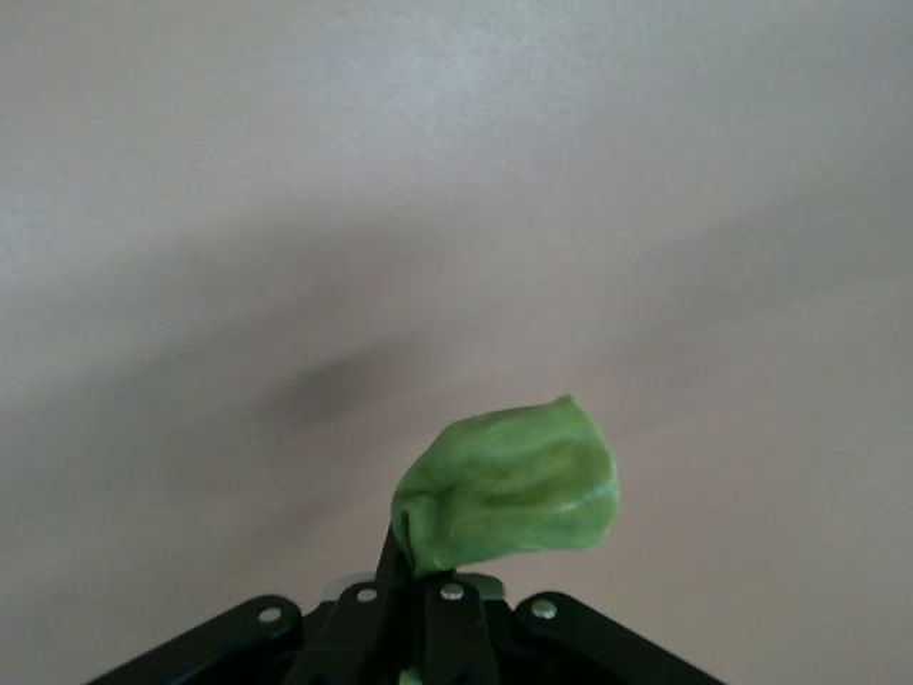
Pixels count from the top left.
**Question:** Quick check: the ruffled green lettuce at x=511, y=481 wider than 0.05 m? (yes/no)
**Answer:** no

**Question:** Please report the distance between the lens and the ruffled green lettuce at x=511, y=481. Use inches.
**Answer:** about 5.1 in

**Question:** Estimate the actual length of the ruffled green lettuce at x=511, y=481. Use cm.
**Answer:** about 5.4 cm

